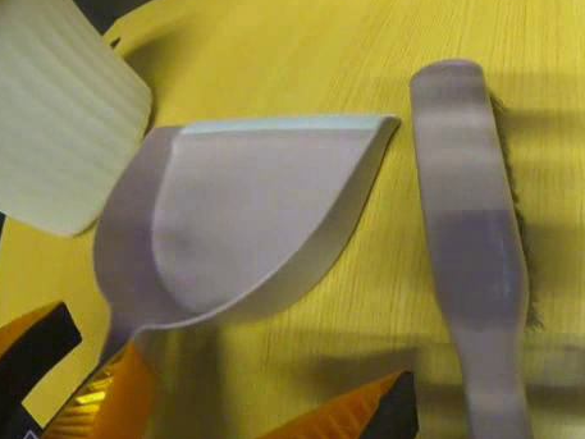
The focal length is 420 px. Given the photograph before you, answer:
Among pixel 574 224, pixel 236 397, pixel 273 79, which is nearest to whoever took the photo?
pixel 574 224

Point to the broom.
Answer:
[479, 273]

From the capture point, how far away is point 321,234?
19.4 centimetres

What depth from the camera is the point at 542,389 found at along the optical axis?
136 mm

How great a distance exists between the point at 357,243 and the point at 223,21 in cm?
33.4

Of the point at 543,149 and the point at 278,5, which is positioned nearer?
the point at 543,149

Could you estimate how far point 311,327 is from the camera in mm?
209

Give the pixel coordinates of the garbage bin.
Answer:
[28, 127]

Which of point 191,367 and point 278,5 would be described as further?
point 278,5

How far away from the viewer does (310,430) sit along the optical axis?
0.112m

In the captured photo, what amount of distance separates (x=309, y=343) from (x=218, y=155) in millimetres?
161

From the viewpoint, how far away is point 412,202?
0.202m

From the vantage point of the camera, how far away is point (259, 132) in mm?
279

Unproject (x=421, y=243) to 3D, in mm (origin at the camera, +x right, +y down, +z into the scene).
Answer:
(63, 13, 191)

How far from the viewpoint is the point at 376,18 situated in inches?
10.83

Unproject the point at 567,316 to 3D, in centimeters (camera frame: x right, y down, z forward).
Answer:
(11.4, 4.9, 14.1)

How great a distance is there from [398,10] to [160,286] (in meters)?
0.277

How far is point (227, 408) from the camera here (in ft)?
0.737

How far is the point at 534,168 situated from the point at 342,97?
0.441 feet

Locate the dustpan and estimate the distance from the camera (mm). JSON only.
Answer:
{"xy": [236, 215], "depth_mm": 263}
